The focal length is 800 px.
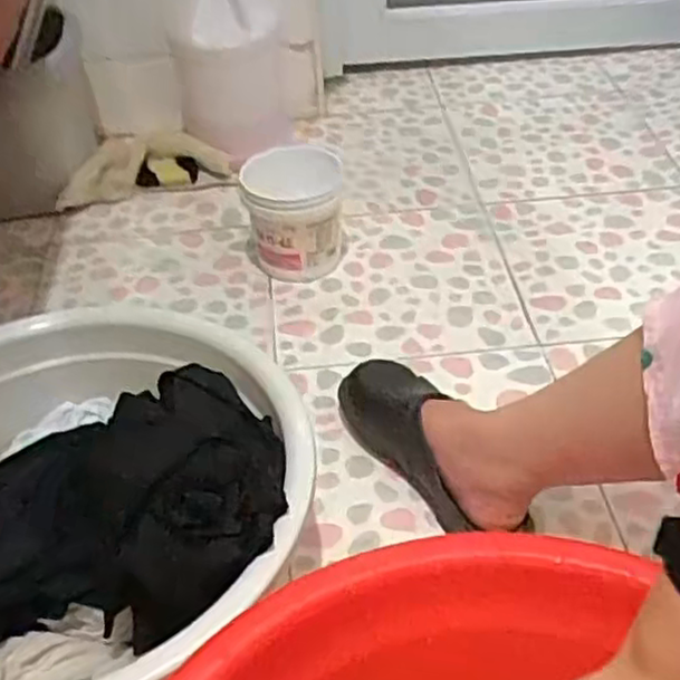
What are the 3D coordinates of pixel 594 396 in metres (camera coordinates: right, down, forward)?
(0.201, 0.046, 0.632)

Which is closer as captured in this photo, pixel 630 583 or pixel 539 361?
pixel 630 583

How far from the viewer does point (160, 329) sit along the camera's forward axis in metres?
0.730

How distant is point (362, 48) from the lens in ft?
4.436

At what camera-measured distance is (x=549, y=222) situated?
3.543ft

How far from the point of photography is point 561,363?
2.963ft

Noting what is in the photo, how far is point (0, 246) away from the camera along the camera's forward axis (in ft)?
3.703

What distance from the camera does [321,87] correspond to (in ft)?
4.351

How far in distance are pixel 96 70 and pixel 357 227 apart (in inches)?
19.53

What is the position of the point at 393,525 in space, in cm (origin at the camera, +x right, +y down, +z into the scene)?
(5.1, 17.6, 74.5)

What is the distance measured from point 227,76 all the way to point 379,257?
41.6cm

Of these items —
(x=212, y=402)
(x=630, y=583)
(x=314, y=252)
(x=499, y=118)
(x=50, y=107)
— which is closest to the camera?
(x=630, y=583)

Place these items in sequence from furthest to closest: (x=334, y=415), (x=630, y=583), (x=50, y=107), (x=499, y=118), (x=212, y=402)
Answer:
1. (x=499, y=118)
2. (x=50, y=107)
3. (x=334, y=415)
4. (x=212, y=402)
5. (x=630, y=583)

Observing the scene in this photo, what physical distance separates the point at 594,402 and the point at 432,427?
0.154 m

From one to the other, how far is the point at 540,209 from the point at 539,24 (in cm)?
43.2

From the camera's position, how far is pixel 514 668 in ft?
1.731

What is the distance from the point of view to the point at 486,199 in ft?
3.716

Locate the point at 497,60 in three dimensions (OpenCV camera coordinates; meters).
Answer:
(0.263, -0.461, 1.395)

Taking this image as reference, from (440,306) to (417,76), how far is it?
568 mm

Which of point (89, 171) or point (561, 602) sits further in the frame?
point (89, 171)

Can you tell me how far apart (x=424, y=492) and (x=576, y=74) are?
35.75 inches

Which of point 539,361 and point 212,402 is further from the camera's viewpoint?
point 539,361

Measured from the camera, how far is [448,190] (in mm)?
1156
